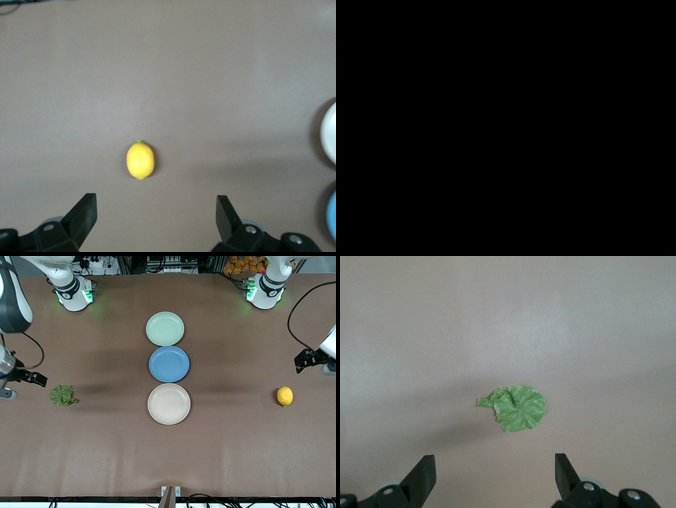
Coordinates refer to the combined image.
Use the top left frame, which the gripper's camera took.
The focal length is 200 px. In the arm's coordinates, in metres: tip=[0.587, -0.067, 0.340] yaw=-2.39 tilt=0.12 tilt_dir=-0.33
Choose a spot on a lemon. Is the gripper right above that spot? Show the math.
Lemon: pixel (140, 160)
Spot straight below the gripper: (174, 155)
Error right in the image ≈ -0.075 m
Error up in the image ≈ -0.004 m
Image right, in the arm's axes = (cos(yaw), sin(yaw)) = (cos(-2.39), sin(-2.39)) = (-0.731, -0.683)
Image up, in the arm's axes = (-sin(yaw), cos(yaw)) = (0.683, -0.731)
Move = error right × image right + error up × image up = -0.075 × (-0.731, -0.683) + (-0.004) × (0.683, -0.731) = (0.052, 0.054) m
Target = tip + move = (0.587, -0.067) + (0.052, 0.054) = (0.639, -0.013) m
Length of the move = √(0.052² + 0.054²) = 0.075 m
Lined up (within 0.02 m)? 0.075 ≥ 0.02, so no
